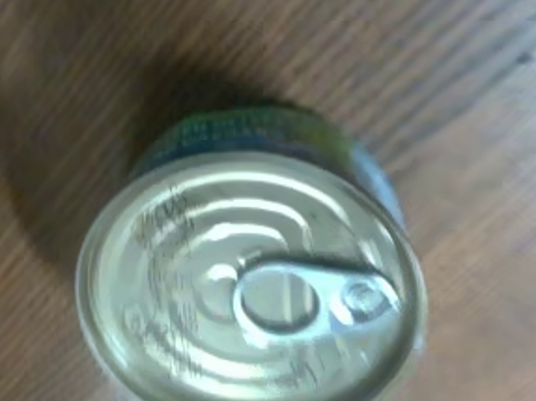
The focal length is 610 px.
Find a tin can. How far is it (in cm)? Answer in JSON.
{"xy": [253, 286], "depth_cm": 13.3}
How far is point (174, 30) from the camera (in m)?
0.146
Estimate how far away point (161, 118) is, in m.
0.154
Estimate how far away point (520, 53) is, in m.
0.143
